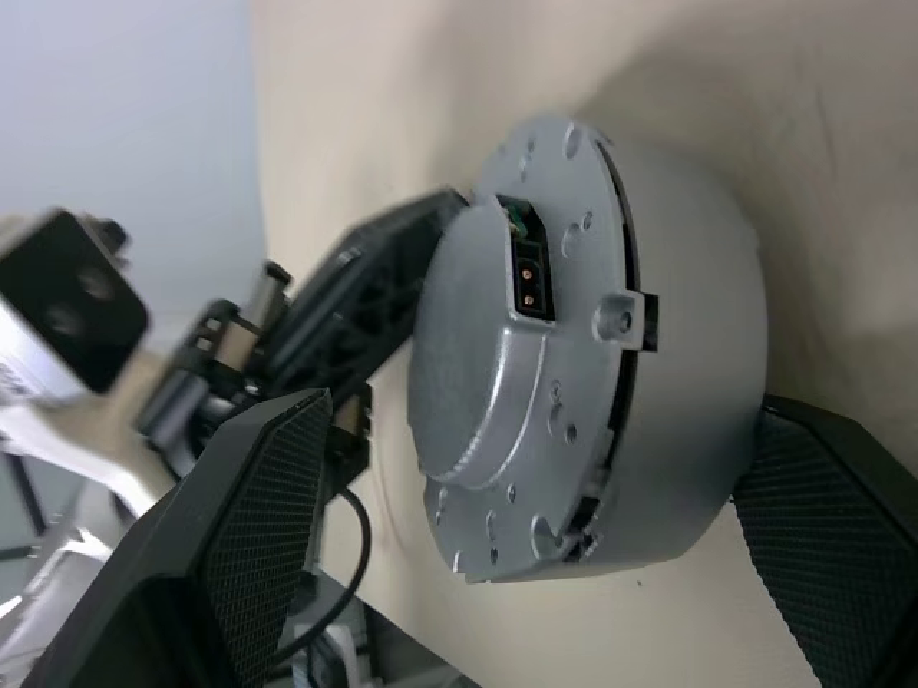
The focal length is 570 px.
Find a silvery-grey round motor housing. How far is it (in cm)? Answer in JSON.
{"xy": [588, 383], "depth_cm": 7.7}
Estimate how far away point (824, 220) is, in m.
0.09
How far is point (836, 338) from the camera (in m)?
0.09
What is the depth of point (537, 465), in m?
0.09
